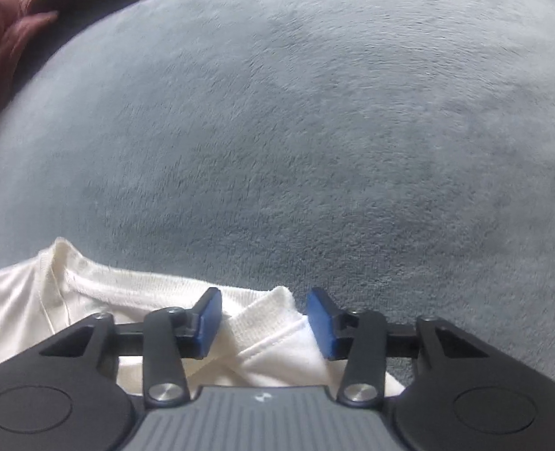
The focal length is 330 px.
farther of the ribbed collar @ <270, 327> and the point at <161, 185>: the point at <161, 185>
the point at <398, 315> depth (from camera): 150 mm
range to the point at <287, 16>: 275 mm
